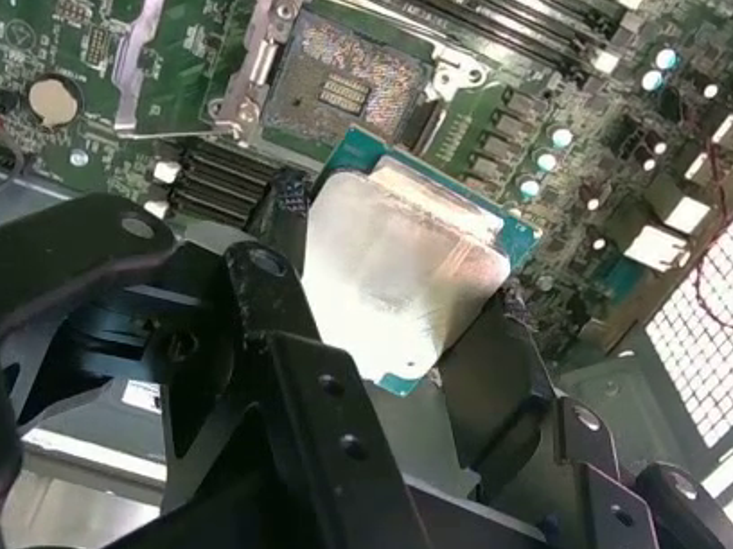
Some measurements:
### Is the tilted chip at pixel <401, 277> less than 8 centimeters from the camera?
No.

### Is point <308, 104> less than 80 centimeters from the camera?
Yes.

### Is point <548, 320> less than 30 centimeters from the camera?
No.

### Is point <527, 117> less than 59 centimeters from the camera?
Yes.

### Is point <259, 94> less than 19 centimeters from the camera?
No.

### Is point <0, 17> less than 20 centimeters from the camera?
No.

